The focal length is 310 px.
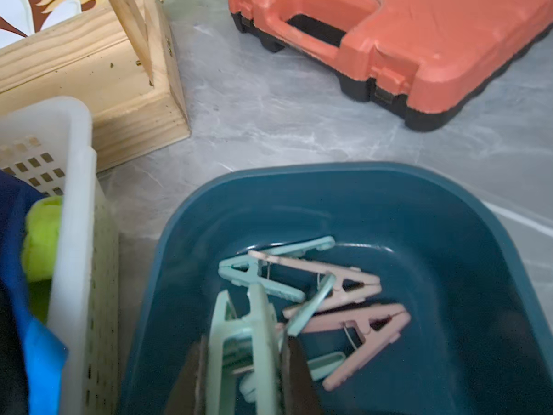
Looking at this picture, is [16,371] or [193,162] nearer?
[16,371]

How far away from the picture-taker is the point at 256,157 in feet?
0.90

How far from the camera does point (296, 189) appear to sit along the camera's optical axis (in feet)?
0.62

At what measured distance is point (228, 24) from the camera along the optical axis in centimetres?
38.9

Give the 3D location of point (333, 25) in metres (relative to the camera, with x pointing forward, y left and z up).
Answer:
(0.298, -0.052, 0.163)

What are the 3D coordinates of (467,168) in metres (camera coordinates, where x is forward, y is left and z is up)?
(0.242, -0.131, 0.027)

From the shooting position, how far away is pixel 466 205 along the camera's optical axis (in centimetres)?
15.7

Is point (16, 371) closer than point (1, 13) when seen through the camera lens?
Yes

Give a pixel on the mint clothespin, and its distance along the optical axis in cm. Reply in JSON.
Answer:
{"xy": [257, 339], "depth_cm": 9.5}

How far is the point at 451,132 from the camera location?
25.8cm

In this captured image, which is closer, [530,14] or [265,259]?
[265,259]

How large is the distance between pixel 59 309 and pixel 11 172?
0.502 ft

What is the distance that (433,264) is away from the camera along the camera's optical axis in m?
0.19

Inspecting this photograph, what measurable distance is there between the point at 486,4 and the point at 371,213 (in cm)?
17.1

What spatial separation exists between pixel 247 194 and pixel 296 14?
223 millimetres

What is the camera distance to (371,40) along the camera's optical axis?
0.24 m

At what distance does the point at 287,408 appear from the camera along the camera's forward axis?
7.2 centimetres

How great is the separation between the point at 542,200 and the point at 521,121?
0.06 meters
